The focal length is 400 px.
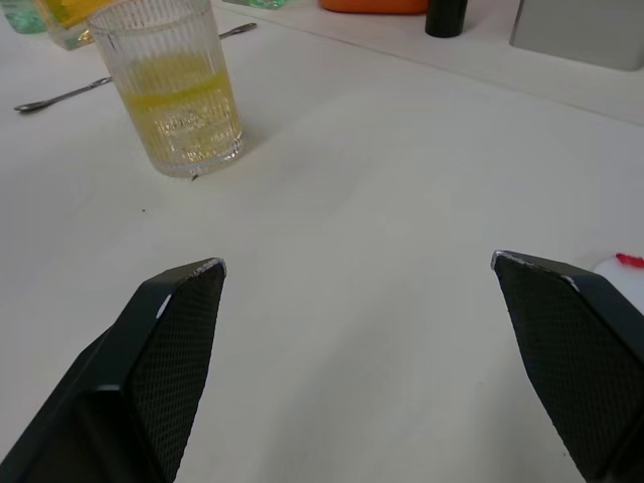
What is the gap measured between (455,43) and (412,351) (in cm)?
32.2

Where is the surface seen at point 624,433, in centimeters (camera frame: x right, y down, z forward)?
(4.7, 3.0, 6.1)

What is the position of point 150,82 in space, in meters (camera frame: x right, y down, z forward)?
(-0.098, -0.091, 0.228)

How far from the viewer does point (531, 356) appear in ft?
0.282

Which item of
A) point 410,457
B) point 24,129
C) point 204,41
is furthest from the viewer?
point 24,129

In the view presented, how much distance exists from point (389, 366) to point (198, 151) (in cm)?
18.1

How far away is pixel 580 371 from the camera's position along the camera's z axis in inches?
2.73

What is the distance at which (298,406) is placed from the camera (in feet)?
0.470

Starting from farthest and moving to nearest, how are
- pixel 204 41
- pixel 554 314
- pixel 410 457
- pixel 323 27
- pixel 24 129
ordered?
1. pixel 323 27
2. pixel 24 129
3. pixel 204 41
4. pixel 410 457
5. pixel 554 314

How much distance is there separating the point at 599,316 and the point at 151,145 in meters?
0.254

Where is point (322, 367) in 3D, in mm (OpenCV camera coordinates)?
(1, 50, 154)

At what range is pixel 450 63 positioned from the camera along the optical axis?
0.338 metres

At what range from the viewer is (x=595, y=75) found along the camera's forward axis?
0.308 metres

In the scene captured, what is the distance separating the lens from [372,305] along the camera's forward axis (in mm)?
172

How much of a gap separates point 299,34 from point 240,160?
0.741 feet

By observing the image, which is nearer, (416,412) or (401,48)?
(416,412)

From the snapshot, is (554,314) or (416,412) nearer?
(554,314)

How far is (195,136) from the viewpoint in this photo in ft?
0.821

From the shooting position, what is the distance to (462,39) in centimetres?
37.3

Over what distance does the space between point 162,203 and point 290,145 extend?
90mm

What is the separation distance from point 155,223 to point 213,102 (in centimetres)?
8.5

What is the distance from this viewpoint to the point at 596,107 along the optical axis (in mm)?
274
